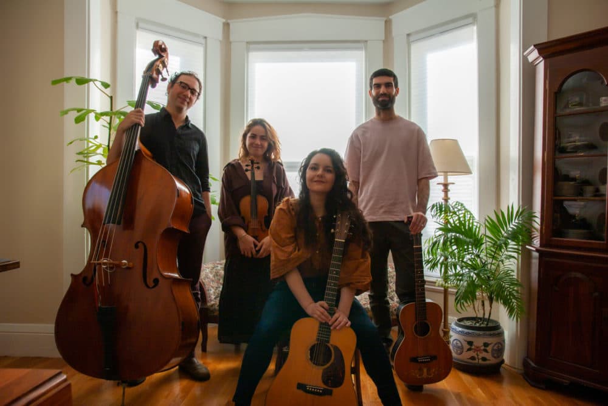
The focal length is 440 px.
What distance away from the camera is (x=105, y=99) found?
2.98 meters

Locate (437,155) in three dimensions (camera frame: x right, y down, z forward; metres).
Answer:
(0.88, -0.31, 2.89)

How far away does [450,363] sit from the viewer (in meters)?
2.12

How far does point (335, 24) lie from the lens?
371 centimetres

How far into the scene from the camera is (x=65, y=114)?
249 centimetres

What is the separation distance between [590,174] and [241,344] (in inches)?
90.3

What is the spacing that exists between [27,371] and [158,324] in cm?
93

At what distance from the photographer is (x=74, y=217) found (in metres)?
2.72

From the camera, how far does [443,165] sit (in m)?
2.86

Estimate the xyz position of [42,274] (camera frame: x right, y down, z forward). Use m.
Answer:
(-1.64, 0.45, 2.76)

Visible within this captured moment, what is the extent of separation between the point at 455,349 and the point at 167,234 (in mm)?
1765

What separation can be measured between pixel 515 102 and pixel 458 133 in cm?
75

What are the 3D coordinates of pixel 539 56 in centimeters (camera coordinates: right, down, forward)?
(126, -78, 235)

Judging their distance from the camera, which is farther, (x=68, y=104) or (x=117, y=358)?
(x=68, y=104)

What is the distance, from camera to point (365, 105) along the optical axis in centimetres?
372

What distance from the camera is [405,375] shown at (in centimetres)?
208

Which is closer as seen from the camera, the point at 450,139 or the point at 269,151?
the point at 269,151

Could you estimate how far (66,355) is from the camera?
1721 mm

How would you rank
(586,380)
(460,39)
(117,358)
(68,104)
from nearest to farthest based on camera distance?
(117,358) → (586,380) → (68,104) → (460,39)

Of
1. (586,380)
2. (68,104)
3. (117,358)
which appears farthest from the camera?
(68,104)

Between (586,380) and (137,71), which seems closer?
(586,380)

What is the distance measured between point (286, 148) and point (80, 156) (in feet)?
5.46

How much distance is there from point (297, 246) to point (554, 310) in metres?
1.40
